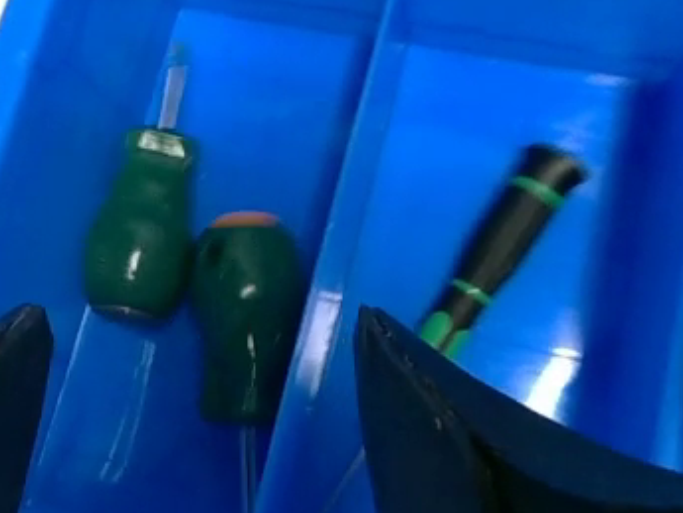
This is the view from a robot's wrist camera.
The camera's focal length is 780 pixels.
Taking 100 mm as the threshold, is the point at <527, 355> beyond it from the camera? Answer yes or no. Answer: Yes
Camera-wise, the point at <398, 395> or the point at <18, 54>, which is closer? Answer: The point at <398, 395>
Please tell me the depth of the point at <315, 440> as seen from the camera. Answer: 239 mm
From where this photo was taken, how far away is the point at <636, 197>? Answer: 245 mm
